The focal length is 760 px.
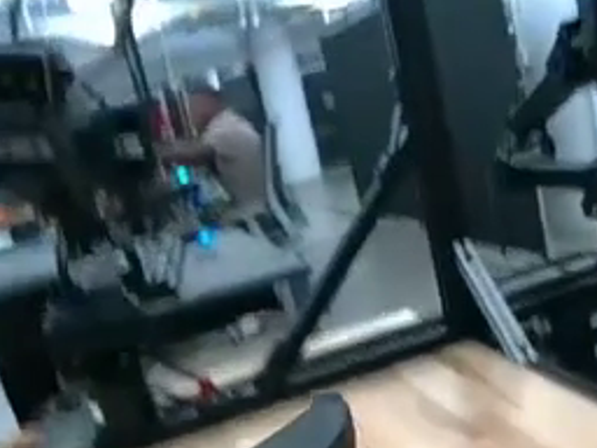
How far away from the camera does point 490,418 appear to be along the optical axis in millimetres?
611

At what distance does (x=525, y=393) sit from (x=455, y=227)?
21.6 centimetres

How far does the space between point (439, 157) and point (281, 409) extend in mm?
305

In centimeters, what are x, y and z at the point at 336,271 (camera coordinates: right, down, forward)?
(4.2, 5.0, 77.7)

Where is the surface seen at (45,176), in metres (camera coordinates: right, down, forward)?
(-0.187, -0.034, 0.618)

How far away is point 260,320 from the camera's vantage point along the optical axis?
1.162 metres

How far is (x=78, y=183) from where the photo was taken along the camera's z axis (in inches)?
23.99

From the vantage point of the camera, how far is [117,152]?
624 mm

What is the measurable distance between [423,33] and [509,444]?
0.420 metres

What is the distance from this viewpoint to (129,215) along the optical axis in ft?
2.154

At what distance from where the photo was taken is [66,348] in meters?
0.713

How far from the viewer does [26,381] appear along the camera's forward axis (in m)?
1.052

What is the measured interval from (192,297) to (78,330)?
0.397m

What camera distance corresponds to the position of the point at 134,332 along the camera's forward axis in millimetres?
727

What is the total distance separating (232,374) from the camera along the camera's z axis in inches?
33.00

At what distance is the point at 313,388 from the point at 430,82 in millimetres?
336

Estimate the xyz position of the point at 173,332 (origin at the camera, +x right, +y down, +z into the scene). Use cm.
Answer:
(-17.0, 15.5, 109.8)
